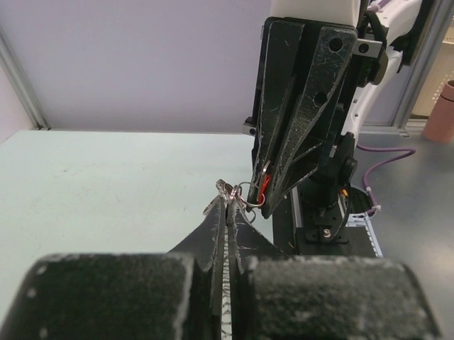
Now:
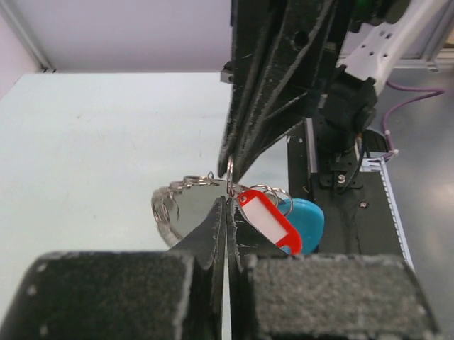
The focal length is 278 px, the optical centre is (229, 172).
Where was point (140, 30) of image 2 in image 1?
[135, 95]
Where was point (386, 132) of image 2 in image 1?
[368, 188]
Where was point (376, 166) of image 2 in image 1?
[360, 222]
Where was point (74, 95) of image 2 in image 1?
[64, 150]
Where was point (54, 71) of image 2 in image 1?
[49, 129]
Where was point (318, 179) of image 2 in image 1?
[303, 234]
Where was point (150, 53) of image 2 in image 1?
[143, 115]
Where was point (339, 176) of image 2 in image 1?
[324, 230]
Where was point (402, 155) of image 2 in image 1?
[385, 211]
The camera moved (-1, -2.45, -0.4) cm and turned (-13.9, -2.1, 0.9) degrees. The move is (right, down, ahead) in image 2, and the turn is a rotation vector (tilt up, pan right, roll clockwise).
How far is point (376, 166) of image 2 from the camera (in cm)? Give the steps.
Same point in image 1: (360, 222)
Lens distortion: small
Without the rotation = (360, 222) rotated by (13.9, 2.1, -0.9) degrees = (371, 152)
Parallax in y = 152 − 166 = -14 px
Pixels from centre = 152 − 172 = -20 px
Depth = (focal length × move down − pixels from centre × move ahead) ÷ parallax = (278 × (-2.45) − (-20) × (-0.4)) ÷ (-14) = (-681.1 − 8) ÷ (-14) = -689.1 ÷ (-14) = 49.2 cm
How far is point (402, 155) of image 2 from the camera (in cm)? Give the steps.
Same point in image 1: (385, 211)
Lens distortion: small
Without the rotation = (385, 211) rotated by (13.9, 2.1, -0.9) degrees = (398, 141)
Parallax in y = 141 − 155 = -14 px
Pixels from centre = 141 − 172 = -31 px
Depth = (focal length × move down − pixels from centre × move ahead) ÷ parallax = (278 × (-2.45) − (-31) × (-0.4)) ÷ (-14) = (-681.1 − 12.4) ÷ (-14) = -693.5 ÷ (-14) = 49.5 cm
